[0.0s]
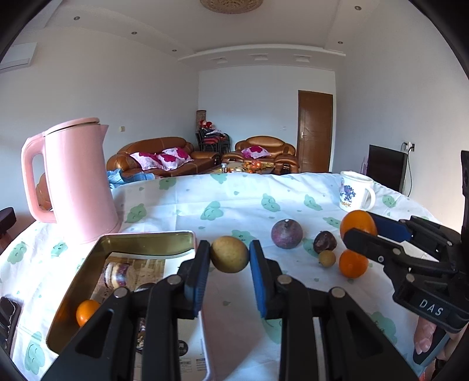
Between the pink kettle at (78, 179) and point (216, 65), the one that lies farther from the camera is point (216, 65).
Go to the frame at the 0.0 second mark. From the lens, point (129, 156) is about 223 cm away.
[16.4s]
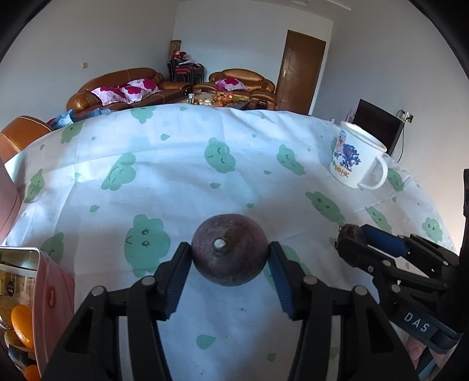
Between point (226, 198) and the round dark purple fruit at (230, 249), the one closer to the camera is the round dark purple fruit at (230, 249).
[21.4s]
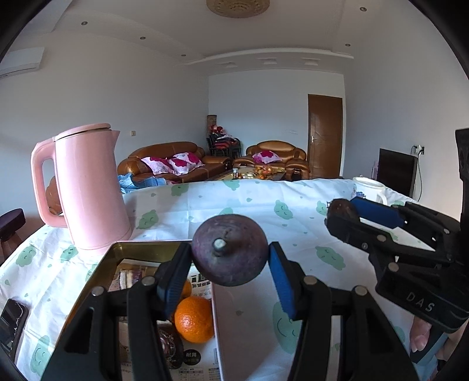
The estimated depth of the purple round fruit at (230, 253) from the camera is 10 cm.
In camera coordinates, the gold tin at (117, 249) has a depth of 23 cm.
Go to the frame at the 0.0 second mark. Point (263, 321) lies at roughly 16 cm from the camera.
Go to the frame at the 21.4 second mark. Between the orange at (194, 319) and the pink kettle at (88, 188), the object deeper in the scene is the pink kettle.
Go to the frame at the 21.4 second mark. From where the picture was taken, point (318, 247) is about 29 cm away.
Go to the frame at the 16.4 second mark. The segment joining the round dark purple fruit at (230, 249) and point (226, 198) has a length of 11 cm.
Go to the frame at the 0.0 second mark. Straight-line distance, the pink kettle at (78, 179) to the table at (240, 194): 36 cm.
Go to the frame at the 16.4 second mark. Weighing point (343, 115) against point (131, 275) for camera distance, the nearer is point (131, 275).
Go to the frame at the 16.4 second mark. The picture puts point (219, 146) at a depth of 27 cm.
